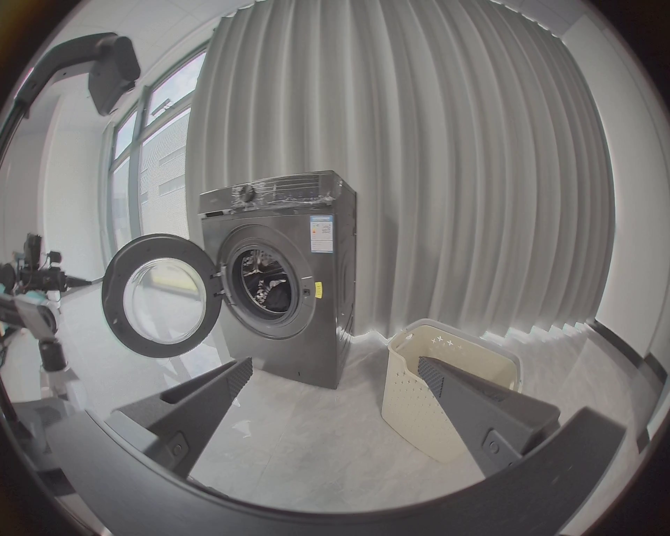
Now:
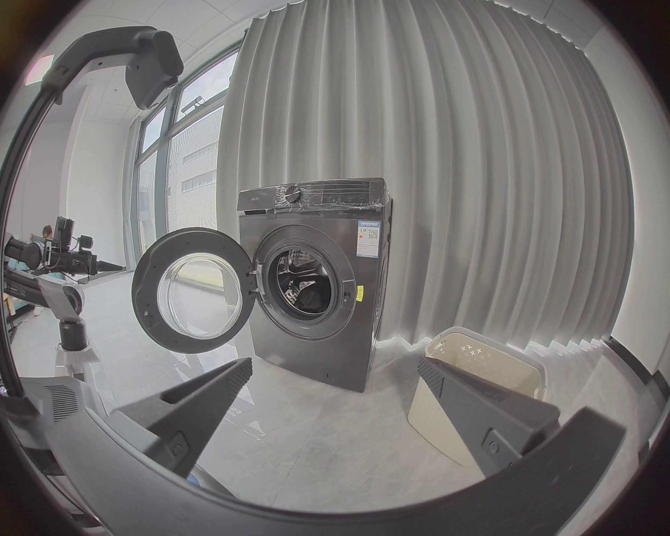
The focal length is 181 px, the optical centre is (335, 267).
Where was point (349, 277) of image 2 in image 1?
[307, 274]
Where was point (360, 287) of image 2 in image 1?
[318, 283]
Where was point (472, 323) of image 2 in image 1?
[448, 313]
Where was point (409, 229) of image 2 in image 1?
[376, 221]
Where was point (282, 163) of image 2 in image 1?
[247, 161]
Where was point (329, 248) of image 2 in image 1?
[285, 246]
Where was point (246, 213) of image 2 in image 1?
[207, 215]
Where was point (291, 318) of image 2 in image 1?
[258, 318]
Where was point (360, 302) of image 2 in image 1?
[320, 298]
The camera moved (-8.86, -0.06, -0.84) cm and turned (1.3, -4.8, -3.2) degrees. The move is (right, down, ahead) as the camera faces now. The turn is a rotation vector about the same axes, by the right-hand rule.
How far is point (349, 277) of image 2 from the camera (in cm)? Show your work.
Match in image 1: (307, 274)
Lens distortion: small
With the camera's turn undone = (307, 274) rotated by (-1.3, 4.8, 3.2) degrees = (322, 277)
Shift in x = 322 - 349 = -27 px
Pixels from centre = 322 - 335 = -13 px
Depth = (focal length * move right - pixels from centre * move ahead) / shift = (181 * (-8.86) - (-13) * (-0.84)) / (-27) = (-1603.66 - 10.92) / (-27) = -1614.58 / (-27) = 59.8 cm
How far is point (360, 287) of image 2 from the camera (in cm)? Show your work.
Match in image 1: (318, 283)
Lens distortion: small
With the camera's turn undone = (318, 283) rotated by (-1.3, 4.8, 3.2) degrees = (332, 287)
Shift in x = 332 - 360 = -28 px
Pixels from centre = 332 - 335 = -3 px
Depth = (focal length * move right - pixels from centre * move ahead) / shift = (181 * (-8.86) - (-3) * (-0.84)) / (-28) = (-1603.66 - 2.52) / (-28) = -1606.18 / (-28) = 57.4 cm
